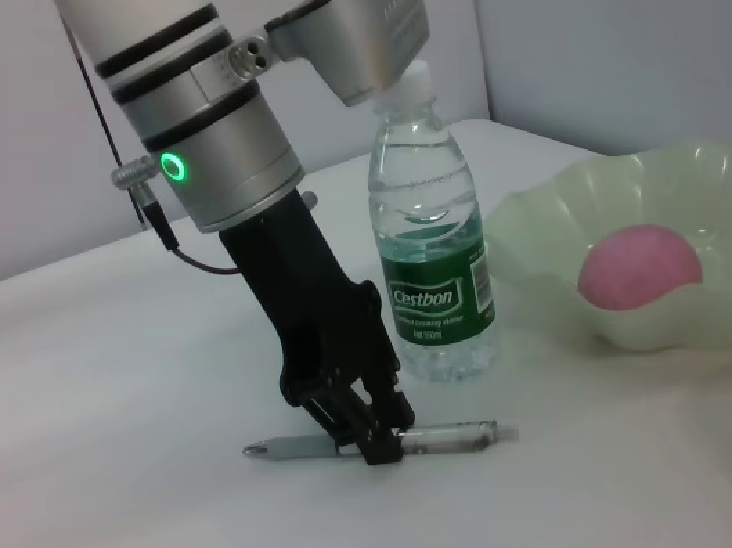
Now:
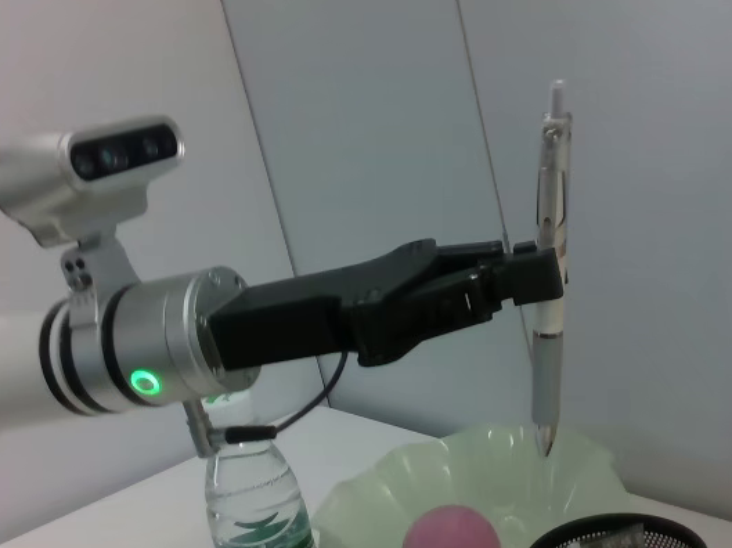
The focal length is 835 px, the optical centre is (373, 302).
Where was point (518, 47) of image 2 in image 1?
out of view
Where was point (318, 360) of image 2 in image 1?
[486, 65]
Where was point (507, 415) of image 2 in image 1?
[715, 136]
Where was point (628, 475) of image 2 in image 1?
out of view
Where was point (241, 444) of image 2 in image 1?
[415, 129]
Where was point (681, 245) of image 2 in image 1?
out of view
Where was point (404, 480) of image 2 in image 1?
[585, 198]
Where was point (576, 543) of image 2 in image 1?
out of view
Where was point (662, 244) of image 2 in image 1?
out of view
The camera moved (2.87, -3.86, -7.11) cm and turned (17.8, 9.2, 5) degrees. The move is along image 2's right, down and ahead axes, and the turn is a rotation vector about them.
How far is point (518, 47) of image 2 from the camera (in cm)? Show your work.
Same point in image 1: out of view, so can't triangulate
Estimated depth ≈ 59.2 cm
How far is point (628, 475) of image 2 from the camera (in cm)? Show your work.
Same point in image 1: out of view, so can't triangulate
Estimated depth ≈ 64.6 cm
